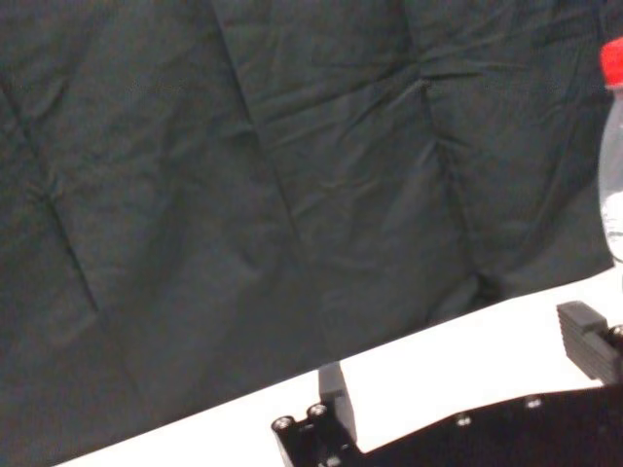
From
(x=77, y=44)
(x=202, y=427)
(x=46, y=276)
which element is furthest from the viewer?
(x=202, y=427)

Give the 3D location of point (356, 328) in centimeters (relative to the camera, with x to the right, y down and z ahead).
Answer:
(4.1, 9.0, 62.2)

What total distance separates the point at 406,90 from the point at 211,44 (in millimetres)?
191

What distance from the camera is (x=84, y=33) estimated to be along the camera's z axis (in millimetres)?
509

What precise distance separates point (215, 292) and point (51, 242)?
15.7 cm

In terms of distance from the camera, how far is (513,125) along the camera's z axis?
1.913 feet

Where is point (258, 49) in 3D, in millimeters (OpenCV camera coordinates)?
(-54, -177, 533)

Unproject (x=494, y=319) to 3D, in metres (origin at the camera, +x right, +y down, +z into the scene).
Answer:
(0.181, 0.077, 0.602)

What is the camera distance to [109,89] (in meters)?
0.521

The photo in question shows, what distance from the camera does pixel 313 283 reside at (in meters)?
0.599

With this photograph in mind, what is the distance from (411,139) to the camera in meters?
0.590

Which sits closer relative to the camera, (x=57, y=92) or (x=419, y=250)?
(x=57, y=92)

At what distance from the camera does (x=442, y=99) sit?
584 mm

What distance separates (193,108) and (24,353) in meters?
0.282

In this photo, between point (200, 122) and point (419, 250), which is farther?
point (419, 250)

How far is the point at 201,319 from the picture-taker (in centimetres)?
58.8

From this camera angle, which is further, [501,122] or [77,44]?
[501,122]

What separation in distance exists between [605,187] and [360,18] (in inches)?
13.16

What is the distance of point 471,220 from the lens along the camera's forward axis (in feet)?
2.045

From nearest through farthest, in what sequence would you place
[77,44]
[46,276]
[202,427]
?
[77,44]
[46,276]
[202,427]

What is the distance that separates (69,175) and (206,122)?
132mm

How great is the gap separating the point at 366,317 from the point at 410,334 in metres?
0.056

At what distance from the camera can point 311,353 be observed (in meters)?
0.619
